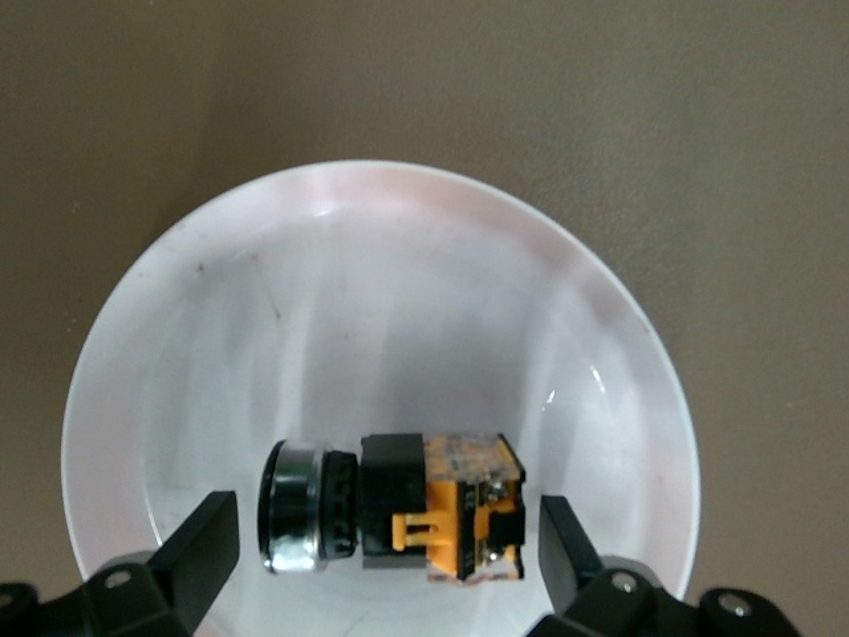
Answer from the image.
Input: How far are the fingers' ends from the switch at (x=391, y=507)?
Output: 41 millimetres
